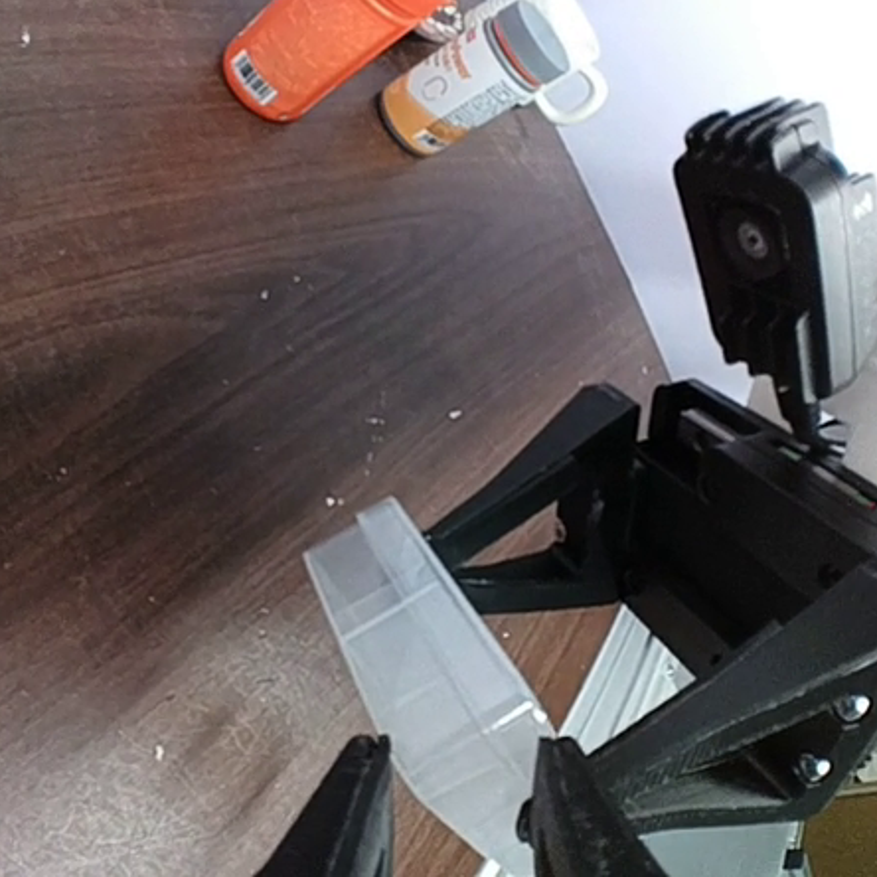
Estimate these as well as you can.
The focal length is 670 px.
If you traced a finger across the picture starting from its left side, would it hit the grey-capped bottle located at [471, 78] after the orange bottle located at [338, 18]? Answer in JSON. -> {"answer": "yes"}
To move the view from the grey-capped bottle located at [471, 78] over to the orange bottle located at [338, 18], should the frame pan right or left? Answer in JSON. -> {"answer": "left"}
